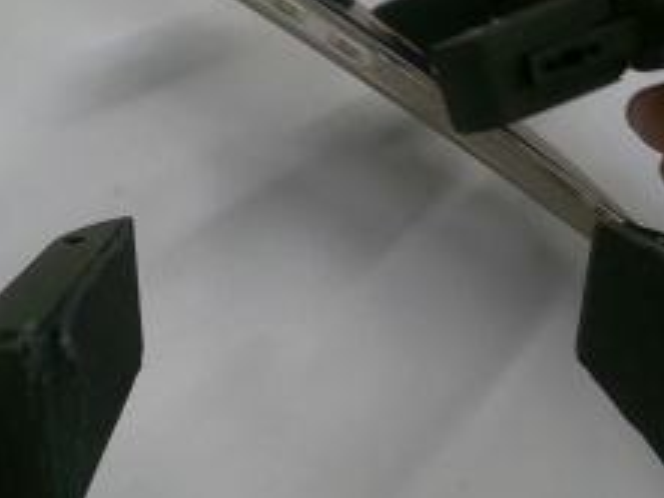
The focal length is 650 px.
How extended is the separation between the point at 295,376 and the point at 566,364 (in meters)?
0.123

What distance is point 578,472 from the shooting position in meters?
0.245

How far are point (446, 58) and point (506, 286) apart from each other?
0.138 metres

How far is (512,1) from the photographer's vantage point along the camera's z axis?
23.0 centimetres

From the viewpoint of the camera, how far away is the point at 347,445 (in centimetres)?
20.4

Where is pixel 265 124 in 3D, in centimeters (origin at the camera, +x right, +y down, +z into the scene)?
(-2.6, -4.8, 24.8)

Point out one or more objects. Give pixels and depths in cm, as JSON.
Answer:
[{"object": "phone case", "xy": [365, 52], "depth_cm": 17.3}]

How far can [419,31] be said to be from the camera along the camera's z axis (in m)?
0.230

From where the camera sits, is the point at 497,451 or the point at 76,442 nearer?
the point at 76,442

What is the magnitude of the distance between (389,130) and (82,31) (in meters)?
0.129

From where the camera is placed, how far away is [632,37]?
0.507 feet

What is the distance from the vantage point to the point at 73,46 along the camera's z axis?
0.220m

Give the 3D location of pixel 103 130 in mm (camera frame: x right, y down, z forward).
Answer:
(-76, -39, 211)

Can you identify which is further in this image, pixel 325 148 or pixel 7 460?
pixel 325 148

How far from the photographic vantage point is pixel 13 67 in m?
0.205

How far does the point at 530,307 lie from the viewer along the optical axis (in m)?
0.275

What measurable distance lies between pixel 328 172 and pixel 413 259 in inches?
1.84

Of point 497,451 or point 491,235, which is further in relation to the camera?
point 491,235
